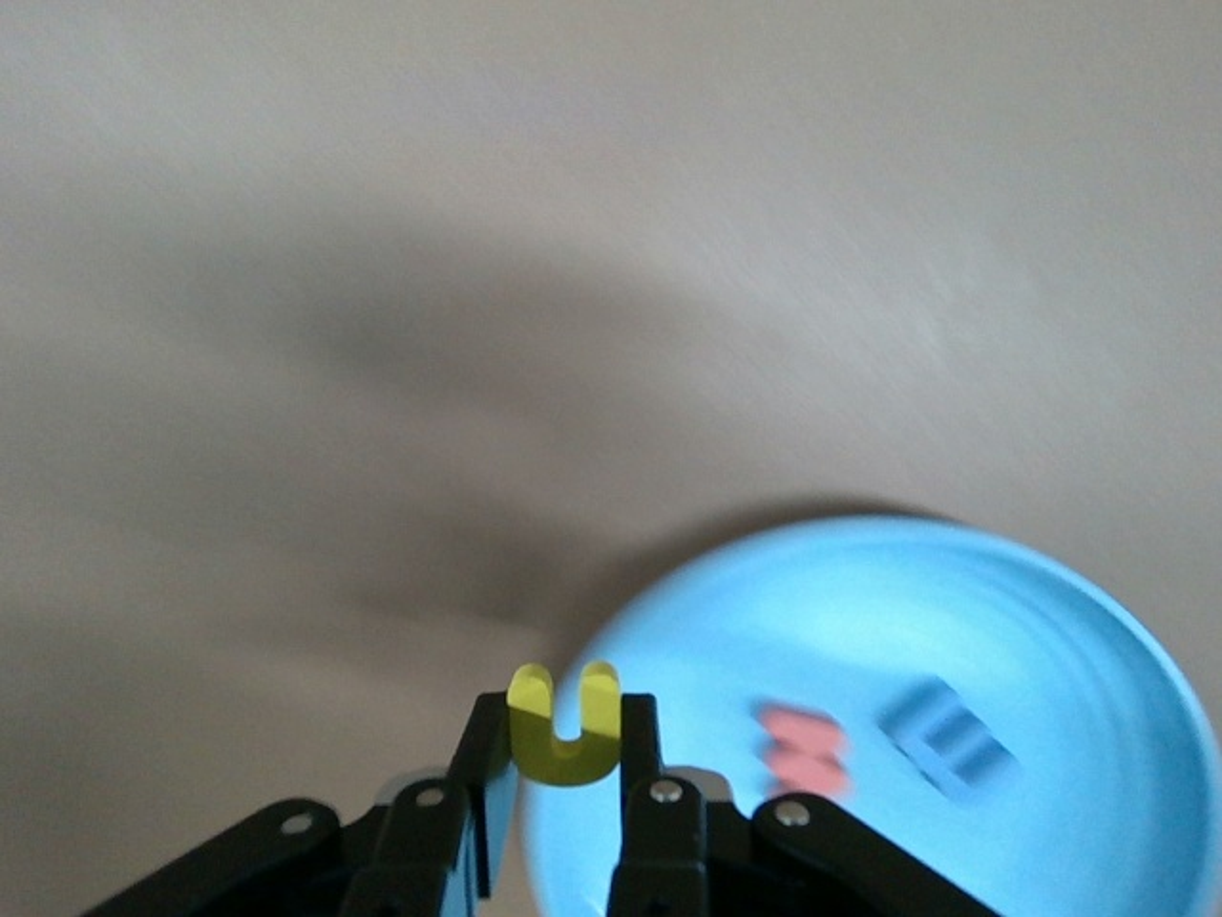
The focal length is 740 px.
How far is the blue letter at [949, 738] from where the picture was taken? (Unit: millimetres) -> 223 millimetres.
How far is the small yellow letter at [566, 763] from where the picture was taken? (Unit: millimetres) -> 142 millimetres.
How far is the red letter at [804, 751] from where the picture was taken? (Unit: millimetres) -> 226 millimetres.
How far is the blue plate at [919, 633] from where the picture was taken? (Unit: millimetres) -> 221 millimetres.
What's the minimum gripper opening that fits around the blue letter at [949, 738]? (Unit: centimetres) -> 2.3 centimetres.
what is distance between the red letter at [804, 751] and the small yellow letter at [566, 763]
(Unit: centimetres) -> 11.3 centimetres.
